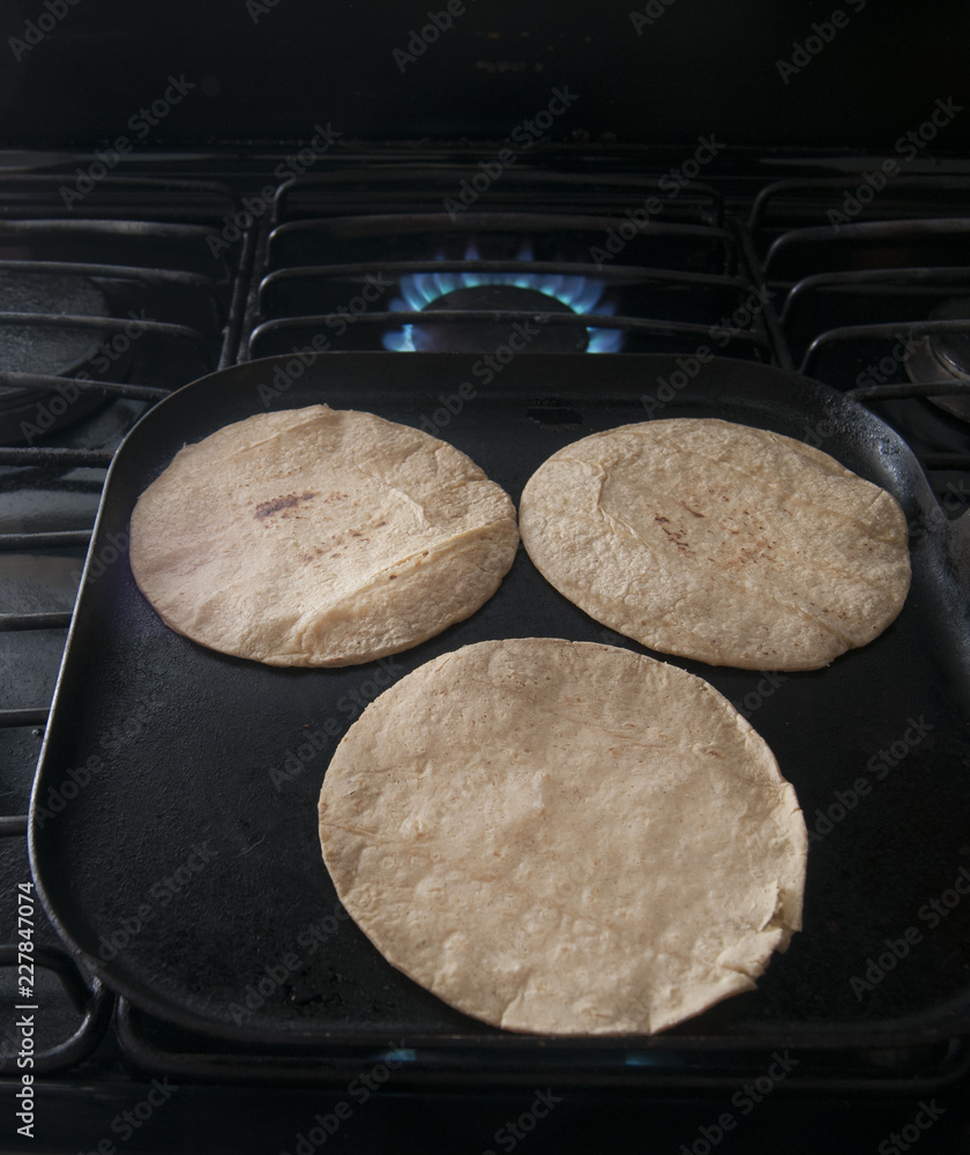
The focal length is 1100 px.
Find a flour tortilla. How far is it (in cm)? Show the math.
Location: (562, 839)
Opposite edges: (323, 783), (801, 894)
Size in the image = sqrt((801 - 323)^2 + (894 - 783)^2) = 491 px
True size ≈ 15.0 cm
Depth = focal length * true size / size in the image = 1100 * 15.0 / 491 = 33.6 cm
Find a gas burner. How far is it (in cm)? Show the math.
Location: (504, 299)
Opposite edges: (390, 306), (612, 311)
Size in the image = sqrt((612 - 390)^2 + (311 - 306)^2) = 222 px
True size ≈ 9.7 cm
Depth = focal length * true size / size in the image = 1100 * 9.7 / 222 = 48.1 cm
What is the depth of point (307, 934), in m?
0.33
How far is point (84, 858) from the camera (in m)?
0.33
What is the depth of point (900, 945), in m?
0.33
